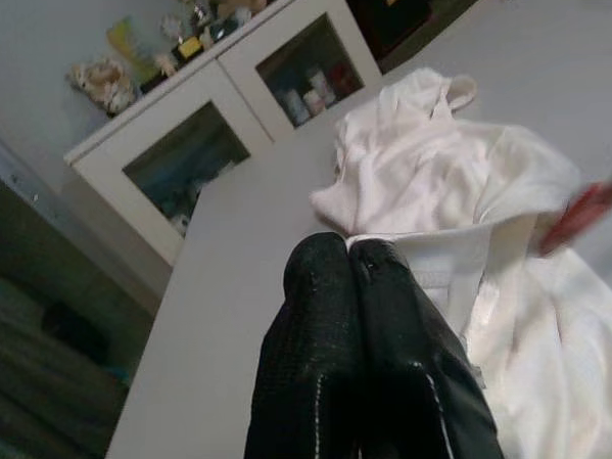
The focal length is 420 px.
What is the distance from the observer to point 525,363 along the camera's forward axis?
18.6 centimetres

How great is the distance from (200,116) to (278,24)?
29.2 cm

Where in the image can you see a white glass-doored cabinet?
(197, 132)

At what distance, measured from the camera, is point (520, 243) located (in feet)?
0.745

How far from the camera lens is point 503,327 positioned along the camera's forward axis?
20.6 cm

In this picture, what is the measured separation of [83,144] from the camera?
33.36 inches

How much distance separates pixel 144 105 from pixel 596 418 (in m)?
0.922

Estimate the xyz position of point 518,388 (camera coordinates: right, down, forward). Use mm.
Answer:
(93, 70, 180)

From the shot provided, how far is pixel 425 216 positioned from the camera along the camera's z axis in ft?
0.993

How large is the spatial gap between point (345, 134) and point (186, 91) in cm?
54.8

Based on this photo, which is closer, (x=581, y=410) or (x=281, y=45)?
(x=581, y=410)

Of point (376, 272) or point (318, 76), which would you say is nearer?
point (376, 272)

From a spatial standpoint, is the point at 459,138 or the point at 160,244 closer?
the point at 459,138

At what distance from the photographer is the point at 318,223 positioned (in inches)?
17.42

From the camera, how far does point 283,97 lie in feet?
3.716

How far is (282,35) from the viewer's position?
0.998 m

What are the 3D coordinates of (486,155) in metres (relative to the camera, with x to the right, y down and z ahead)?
(0.141, -0.057, 0.320)

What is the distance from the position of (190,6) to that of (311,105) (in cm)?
47.9
